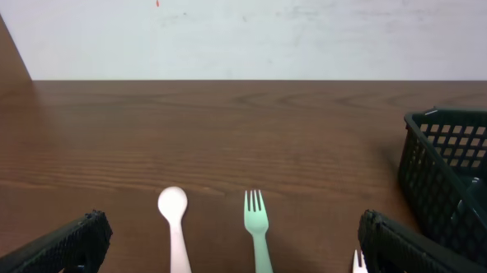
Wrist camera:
TCP lateral offset to the black basket at (x=444, y=127):
Right: 26 cm.
the spoon at (x=173, y=197) offset left or right:
Left: 7 cm.
the mint green fork at (x=255, y=216) left-right relation to gripper:
Right.
distance camera to the spoon at (x=173, y=197):
32 cm.
